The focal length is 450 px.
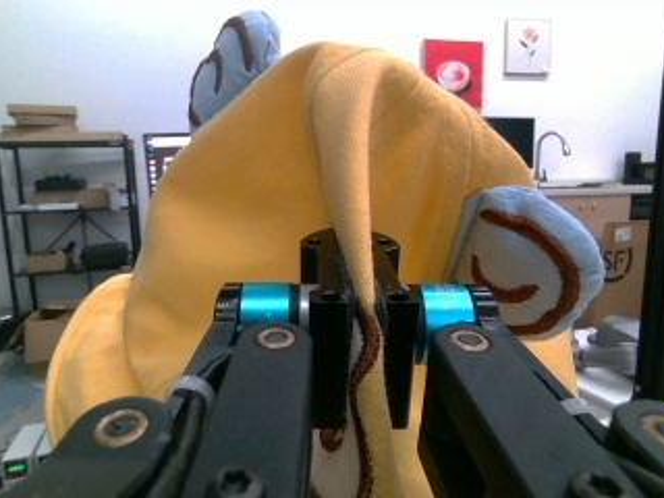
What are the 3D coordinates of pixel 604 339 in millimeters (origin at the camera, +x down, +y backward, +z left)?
(401, -2068, -1205)

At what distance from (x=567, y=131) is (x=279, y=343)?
403.7cm

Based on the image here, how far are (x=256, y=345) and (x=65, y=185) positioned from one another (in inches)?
122.26

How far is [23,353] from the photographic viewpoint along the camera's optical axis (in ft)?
8.289

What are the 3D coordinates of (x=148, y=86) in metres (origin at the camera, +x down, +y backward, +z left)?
(-1.040, -2.796, 1.175)

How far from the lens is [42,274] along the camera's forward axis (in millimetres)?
2604

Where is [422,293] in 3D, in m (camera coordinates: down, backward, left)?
(0.009, -0.089, -0.017)

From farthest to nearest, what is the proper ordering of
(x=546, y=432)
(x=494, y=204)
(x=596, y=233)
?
(x=596, y=233)
(x=494, y=204)
(x=546, y=432)

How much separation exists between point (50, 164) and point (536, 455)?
331.5 cm

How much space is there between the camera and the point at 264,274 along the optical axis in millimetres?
161

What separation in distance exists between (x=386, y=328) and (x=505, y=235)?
3.03 inches

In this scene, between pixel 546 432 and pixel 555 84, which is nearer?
pixel 546 432

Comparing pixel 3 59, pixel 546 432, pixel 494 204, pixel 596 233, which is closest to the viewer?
pixel 546 432

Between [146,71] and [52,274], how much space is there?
144.4cm

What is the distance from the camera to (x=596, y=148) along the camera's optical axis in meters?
3.651

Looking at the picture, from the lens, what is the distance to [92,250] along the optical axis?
2.669m

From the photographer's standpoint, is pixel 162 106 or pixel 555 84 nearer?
pixel 162 106

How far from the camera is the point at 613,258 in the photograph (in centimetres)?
278.2

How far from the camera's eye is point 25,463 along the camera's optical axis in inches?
52.36

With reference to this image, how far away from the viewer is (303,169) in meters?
0.155

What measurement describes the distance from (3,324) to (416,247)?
3.117 m

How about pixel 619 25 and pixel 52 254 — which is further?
pixel 619 25

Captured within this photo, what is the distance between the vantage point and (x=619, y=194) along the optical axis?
10.715ft
